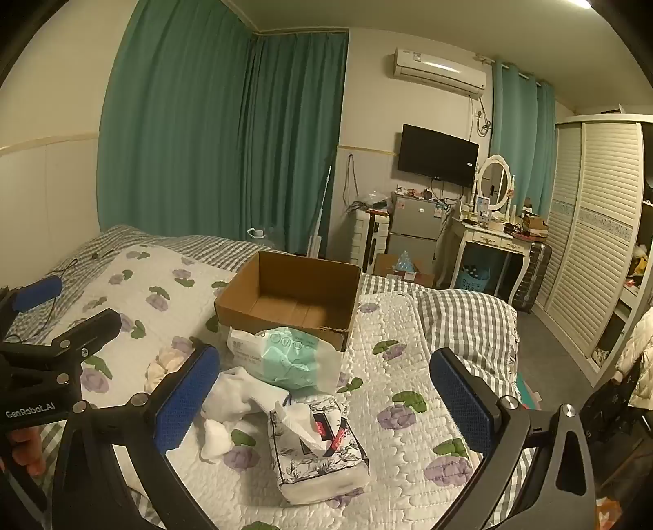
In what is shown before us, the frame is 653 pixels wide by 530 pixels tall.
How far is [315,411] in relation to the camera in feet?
0.84

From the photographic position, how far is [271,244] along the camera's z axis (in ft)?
6.14

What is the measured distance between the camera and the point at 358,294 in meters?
0.43

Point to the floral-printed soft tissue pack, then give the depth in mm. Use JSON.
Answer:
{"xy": [319, 447], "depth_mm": 188}

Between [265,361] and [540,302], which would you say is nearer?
[265,361]

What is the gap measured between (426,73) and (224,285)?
7.504ft

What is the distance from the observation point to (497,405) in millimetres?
62

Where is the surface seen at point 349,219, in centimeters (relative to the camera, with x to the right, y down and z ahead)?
(21.4, -49.1, 227.3)

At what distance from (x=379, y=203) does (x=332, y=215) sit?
560 millimetres

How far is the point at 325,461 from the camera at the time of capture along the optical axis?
0.605 ft

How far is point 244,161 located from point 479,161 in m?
2.22

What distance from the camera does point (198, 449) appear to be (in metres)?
0.24

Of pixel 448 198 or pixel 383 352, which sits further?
pixel 448 198

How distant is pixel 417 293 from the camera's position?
1.865ft

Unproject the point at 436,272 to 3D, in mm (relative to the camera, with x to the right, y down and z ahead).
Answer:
(1041, -12, 2203)

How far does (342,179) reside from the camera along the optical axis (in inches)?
85.06

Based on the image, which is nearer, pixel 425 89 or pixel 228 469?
pixel 228 469

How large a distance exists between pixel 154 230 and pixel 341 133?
5.647 feet
